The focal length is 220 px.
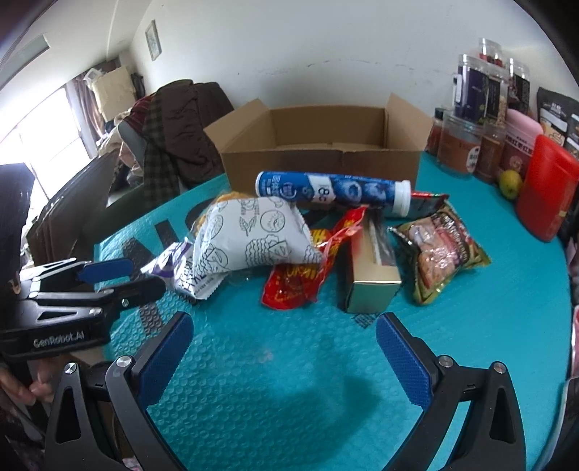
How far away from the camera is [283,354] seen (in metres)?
0.16

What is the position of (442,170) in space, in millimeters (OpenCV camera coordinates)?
(287, -140, 315)

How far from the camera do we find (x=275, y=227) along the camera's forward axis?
16.8 cm

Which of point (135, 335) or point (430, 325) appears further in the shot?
point (135, 335)

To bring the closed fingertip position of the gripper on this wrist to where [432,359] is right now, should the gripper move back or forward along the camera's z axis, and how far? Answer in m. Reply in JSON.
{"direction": "back", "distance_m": 0.064}

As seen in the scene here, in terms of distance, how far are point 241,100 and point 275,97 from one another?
254 millimetres

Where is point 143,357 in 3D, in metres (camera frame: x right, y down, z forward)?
(-0.056, 0.043, 0.067)

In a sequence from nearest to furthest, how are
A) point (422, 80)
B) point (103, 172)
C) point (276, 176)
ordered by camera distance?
point (276, 176)
point (422, 80)
point (103, 172)

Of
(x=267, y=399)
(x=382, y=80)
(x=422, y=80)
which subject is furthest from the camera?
(x=382, y=80)

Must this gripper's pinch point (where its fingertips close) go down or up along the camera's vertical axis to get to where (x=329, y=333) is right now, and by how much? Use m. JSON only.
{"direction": "down", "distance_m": 0.032}

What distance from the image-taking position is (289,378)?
0.476 feet

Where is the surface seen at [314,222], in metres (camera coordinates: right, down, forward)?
(0.034, -0.029, 0.259)

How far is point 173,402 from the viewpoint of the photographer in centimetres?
13.3

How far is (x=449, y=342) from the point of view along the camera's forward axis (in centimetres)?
13.6

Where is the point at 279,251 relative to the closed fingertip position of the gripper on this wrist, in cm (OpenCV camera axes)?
(-0.5, -3.4, 3.4)

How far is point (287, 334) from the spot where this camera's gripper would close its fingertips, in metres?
0.05

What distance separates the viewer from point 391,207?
17.5cm

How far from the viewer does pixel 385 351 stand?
9.7cm

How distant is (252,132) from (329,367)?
0.34 metres

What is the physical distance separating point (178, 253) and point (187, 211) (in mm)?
156

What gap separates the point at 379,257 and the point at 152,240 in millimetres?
287

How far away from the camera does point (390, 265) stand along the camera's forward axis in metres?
0.15

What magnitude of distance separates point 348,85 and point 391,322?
0.69 meters

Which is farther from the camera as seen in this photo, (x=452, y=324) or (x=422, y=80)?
(x=422, y=80)

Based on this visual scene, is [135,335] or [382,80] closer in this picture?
[135,335]

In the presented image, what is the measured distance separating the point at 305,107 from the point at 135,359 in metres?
0.46

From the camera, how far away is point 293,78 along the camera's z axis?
0.63 metres
